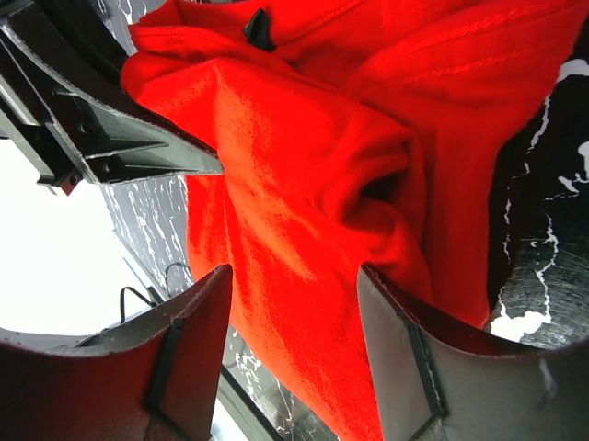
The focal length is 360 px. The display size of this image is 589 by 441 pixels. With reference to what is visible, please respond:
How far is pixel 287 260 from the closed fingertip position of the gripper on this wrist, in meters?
0.018

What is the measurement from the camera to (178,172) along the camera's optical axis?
0.718 ft

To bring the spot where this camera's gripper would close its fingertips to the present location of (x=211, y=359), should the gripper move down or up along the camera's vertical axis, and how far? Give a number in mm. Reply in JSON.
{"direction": "down", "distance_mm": 23}

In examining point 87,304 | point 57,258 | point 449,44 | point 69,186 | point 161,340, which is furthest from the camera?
point 87,304

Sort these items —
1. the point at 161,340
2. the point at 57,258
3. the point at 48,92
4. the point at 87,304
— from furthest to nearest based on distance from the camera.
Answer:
the point at 87,304
the point at 57,258
the point at 48,92
the point at 161,340

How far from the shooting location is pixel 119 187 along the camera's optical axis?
0.576 m

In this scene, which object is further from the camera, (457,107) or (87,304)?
(87,304)

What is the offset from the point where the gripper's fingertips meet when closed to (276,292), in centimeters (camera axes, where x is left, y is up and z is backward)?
(0.9, -1.4, -2.9)

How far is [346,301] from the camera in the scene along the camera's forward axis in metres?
0.146

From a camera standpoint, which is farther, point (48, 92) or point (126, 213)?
point (126, 213)

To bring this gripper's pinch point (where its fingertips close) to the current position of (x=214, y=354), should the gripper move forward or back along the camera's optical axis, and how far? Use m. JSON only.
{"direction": "back", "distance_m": 0.032}

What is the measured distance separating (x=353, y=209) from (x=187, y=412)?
0.081 metres

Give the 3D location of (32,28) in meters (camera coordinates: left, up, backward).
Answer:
(0.119, 0.088, -0.160)

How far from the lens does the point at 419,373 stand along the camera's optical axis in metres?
0.075

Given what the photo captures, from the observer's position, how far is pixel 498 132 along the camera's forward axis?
104 mm

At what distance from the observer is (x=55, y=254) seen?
2.501ft

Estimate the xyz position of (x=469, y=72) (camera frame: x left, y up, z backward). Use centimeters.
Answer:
(-5.0, 4.5, -10.5)

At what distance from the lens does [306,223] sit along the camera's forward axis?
14.9cm

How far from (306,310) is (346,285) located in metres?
0.026

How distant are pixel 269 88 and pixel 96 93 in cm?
10.1

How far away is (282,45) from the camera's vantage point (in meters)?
0.159

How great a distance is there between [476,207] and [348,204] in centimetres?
4.2

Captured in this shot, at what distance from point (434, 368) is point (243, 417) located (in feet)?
1.841

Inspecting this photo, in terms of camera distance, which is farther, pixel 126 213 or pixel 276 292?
pixel 126 213

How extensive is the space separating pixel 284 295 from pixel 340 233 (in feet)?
0.177

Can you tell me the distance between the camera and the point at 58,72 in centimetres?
16.7

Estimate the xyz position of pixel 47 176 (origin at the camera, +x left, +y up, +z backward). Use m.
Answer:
(0.149, 0.028, -0.211)
